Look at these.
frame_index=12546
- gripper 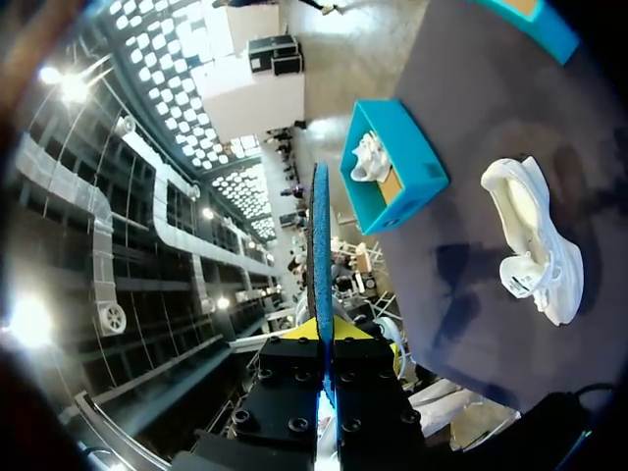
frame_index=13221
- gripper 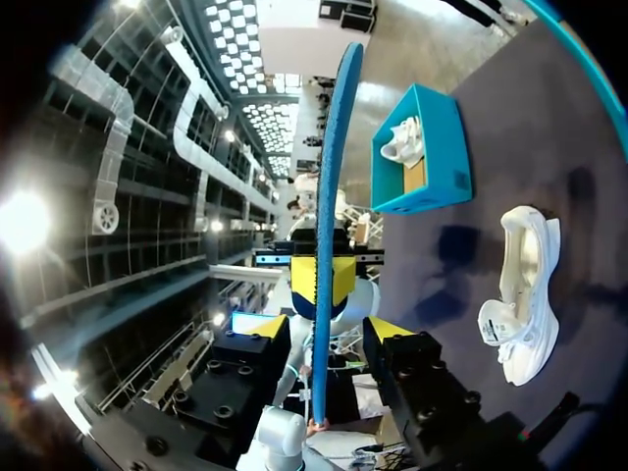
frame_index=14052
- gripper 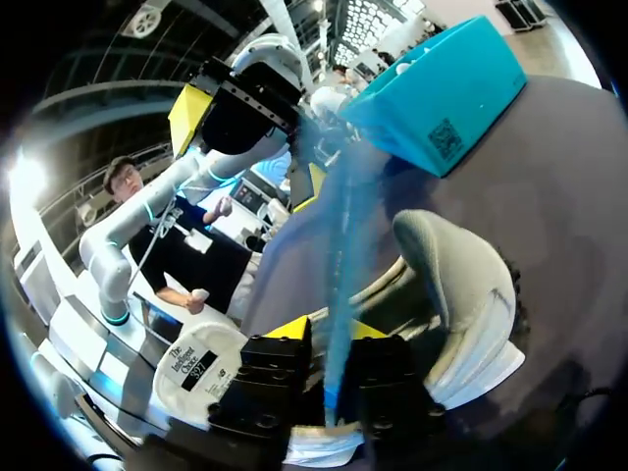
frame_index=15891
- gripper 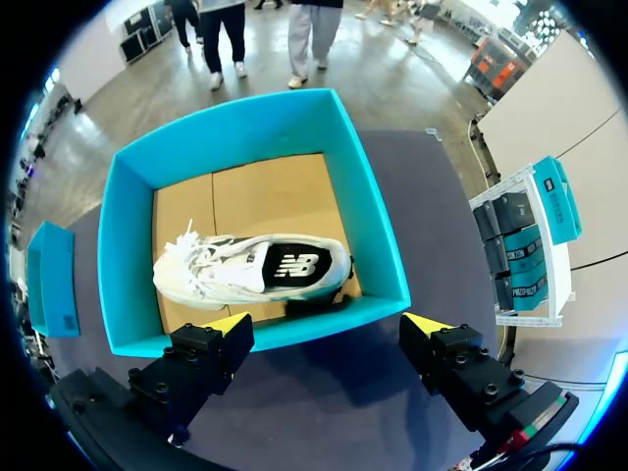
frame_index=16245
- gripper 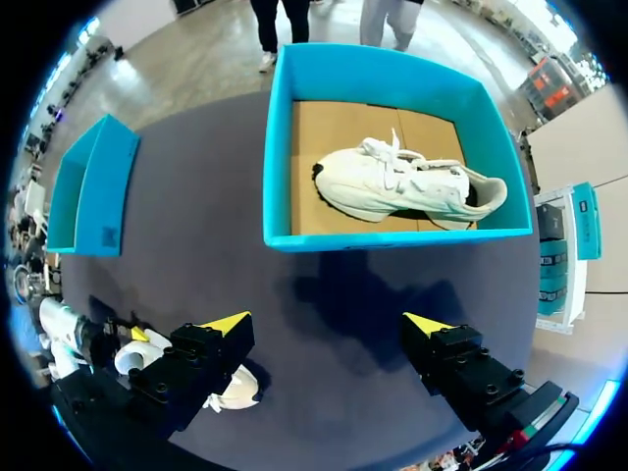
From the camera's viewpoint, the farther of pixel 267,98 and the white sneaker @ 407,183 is pixel 267,98.
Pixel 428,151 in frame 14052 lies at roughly 22 cm from the camera.
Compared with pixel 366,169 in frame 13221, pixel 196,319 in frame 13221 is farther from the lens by 155 cm.
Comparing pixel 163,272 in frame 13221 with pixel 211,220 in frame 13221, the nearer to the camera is pixel 163,272 in frame 13221.
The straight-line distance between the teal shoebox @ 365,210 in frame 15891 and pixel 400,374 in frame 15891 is 29 cm.
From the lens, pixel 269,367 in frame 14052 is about 7 cm away.
